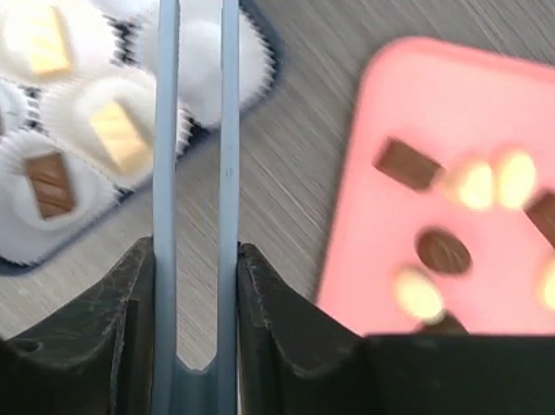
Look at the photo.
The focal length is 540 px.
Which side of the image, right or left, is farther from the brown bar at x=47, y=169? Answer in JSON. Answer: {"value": "right"}
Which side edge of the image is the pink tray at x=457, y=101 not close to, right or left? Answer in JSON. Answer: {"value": "left"}
